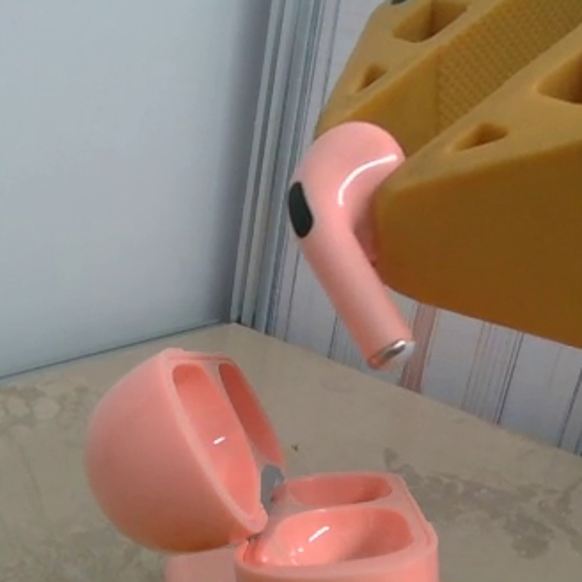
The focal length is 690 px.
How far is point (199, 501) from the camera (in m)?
0.067
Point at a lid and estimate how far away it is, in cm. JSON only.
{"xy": [181, 444], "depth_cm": 6.5}
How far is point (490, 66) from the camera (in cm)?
10.0
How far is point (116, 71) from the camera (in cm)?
72.7
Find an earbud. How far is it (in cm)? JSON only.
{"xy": [339, 174], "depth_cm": 8.2}
